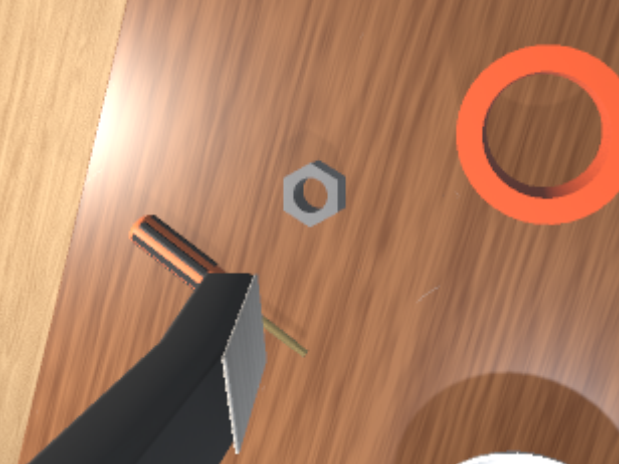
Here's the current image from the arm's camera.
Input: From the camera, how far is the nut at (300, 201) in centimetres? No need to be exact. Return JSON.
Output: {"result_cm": 46}
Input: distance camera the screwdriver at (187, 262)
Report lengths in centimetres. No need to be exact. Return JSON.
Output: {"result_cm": 49}
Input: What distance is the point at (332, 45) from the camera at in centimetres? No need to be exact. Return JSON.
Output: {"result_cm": 44}
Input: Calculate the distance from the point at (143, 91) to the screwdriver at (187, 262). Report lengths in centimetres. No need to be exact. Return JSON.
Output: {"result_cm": 13}
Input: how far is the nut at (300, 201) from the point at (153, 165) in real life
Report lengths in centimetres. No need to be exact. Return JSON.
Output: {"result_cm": 12}
